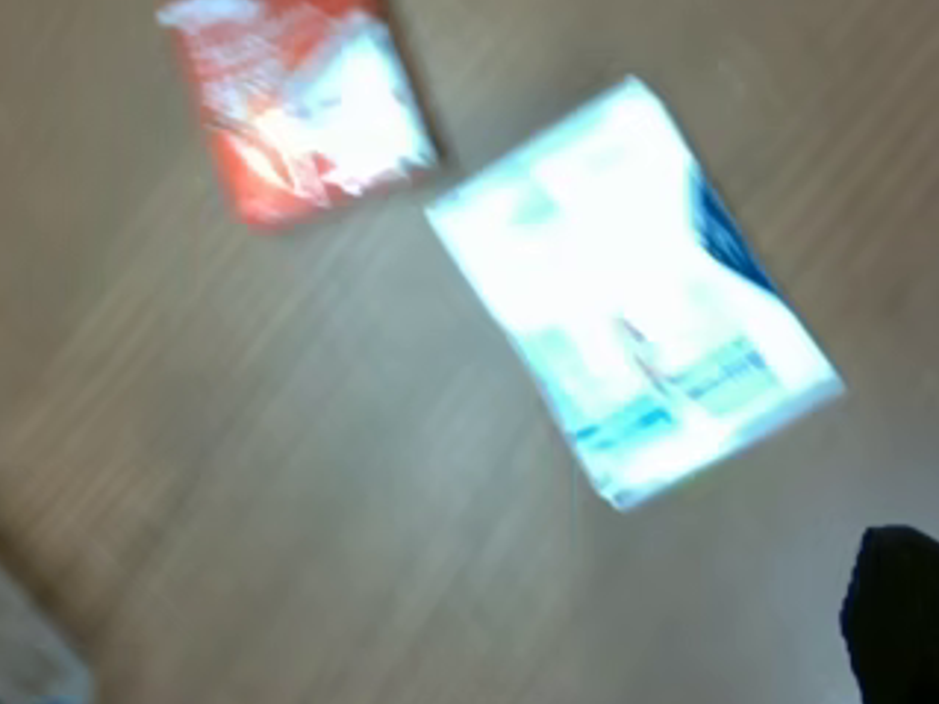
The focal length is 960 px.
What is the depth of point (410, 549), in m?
0.347
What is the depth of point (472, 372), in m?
0.343
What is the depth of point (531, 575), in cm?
33.7
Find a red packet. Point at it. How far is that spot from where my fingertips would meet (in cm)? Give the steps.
Where the fingertips would meet: pixel (377, 582), depth ~ 9.5 cm
Red packet: pixel (286, 42), depth ~ 33.3 cm
Ahead = object depth - fingertip depth = 33.3 - 9.5 = 23.8 cm
Right of the fingertips ~ -3.2 cm
Down from the fingertips ~ -10.1 cm
Total distance = sqrt(ahead**2 + right**2 + down**2) = sqrt(23.8**2 + (-3.2)**2 + (-10.1)**2) = 26.1 cm
